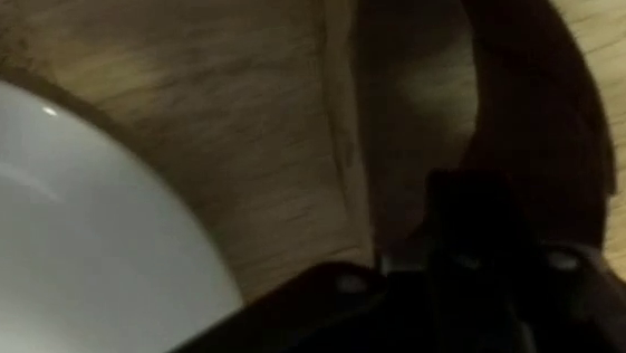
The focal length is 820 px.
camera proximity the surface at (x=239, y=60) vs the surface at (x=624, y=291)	The surface at (x=624, y=291)
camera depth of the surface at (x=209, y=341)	10.8 centimetres
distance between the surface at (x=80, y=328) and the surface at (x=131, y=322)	1.4 centimetres
